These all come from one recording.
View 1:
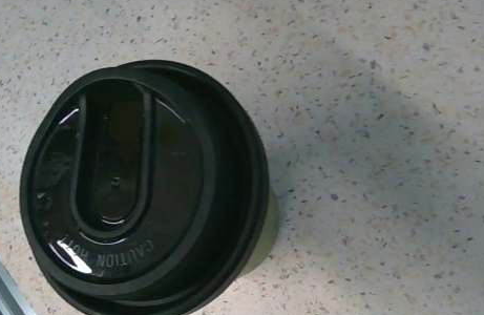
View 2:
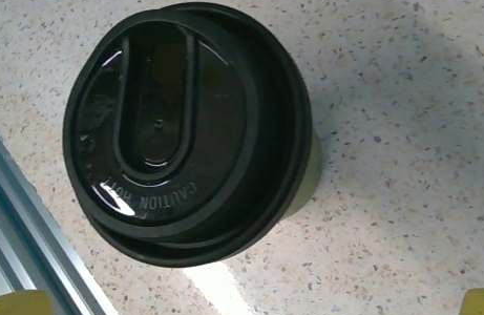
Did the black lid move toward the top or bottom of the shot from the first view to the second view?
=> top
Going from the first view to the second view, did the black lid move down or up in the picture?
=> up
